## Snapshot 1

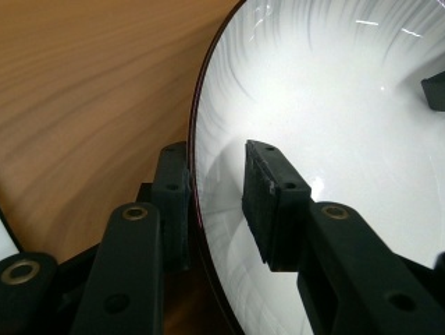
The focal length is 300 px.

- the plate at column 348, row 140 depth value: 139 mm.
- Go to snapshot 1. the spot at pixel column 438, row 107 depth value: 152 mm.
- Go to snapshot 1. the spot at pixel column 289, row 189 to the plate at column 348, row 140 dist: 76 mm.
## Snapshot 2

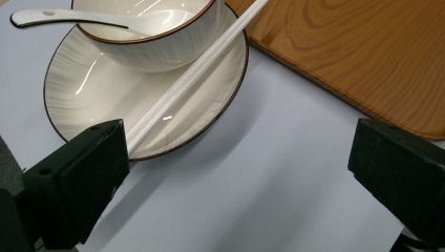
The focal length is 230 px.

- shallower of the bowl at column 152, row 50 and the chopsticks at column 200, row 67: The bowl.
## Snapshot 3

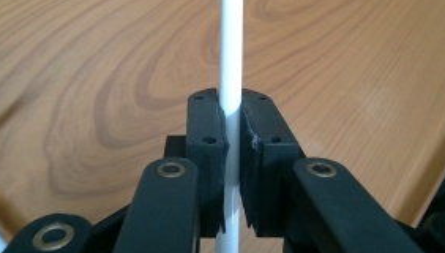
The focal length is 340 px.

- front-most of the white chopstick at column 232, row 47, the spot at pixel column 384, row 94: The white chopstick at column 232, row 47.
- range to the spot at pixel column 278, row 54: 206 mm.
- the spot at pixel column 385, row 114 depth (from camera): 223 mm.
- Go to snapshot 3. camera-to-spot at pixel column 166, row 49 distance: 181 mm.
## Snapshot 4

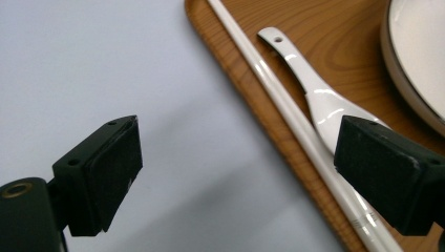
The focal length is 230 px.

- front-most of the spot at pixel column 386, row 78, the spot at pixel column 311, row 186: The spot at pixel column 311, row 186.
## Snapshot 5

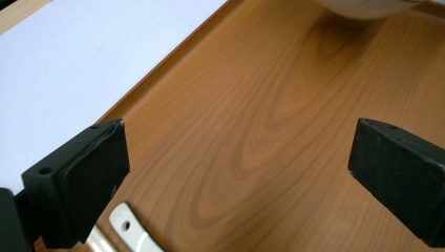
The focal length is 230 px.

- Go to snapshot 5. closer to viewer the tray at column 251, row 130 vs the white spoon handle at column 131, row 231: The white spoon handle.
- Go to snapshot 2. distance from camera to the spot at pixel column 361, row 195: 160 mm.
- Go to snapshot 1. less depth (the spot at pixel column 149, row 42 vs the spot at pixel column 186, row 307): The spot at pixel column 186, row 307.
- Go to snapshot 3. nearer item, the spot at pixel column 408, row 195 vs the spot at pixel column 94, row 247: The spot at pixel column 94, row 247.
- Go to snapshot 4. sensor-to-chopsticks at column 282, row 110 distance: 166 mm.
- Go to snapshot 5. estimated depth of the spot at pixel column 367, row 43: 220 mm.
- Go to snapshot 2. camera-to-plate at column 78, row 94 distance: 214 mm.
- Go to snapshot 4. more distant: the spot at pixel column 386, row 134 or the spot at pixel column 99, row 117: The spot at pixel column 99, row 117.
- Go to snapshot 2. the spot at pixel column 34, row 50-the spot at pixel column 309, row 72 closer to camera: The spot at pixel column 309, row 72.
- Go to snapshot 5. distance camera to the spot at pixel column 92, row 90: 232 mm.
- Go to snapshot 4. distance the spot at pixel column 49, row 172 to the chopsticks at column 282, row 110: 161 mm.
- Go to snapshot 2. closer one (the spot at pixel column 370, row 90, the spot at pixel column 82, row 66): The spot at pixel column 370, row 90.
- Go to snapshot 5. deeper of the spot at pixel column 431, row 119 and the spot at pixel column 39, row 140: The spot at pixel column 39, row 140.
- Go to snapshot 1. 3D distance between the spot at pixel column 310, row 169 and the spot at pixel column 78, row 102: 95 mm.
